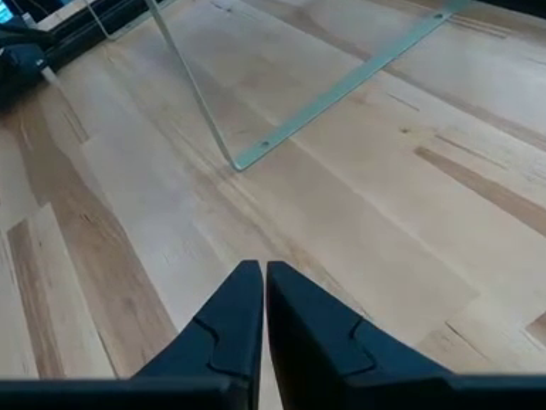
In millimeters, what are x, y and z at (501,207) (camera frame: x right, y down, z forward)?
(119, 1, 254)

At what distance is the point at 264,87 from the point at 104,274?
0.194m

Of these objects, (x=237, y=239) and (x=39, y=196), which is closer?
(x=237, y=239)

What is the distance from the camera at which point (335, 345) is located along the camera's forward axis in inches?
2.63

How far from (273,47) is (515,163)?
22.7cm

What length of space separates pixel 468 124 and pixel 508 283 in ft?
0.356

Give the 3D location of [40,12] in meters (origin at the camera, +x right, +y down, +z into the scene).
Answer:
(-0.460, -0.382, 0.859)

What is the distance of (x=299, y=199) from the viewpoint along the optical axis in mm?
296

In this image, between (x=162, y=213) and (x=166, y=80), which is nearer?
(x=162, y=213)

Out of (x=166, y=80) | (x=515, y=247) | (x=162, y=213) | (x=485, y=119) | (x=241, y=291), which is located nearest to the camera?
(x=241, y=291)

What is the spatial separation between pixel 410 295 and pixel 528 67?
0.580ft

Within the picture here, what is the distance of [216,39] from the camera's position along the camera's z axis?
0.451 m

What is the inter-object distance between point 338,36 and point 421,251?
0.219 m

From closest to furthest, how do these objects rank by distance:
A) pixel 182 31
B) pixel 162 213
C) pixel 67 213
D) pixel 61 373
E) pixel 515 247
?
pixel 515 247 < pixel 61 373 < pixel 162 213 < pixel 67 213 < pixel 182 31

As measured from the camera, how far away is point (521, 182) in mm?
260

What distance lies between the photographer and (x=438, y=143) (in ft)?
0.956

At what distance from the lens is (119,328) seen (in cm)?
27.2

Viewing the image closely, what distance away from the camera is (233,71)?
0.406 metres

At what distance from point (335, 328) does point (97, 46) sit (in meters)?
0.548

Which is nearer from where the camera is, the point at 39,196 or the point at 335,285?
the point at 335,285

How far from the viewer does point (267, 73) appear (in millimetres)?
390

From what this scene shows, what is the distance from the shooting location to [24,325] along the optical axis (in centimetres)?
29.3

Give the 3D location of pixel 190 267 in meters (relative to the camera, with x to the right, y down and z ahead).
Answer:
(-0.052, 0.039, 0.285)
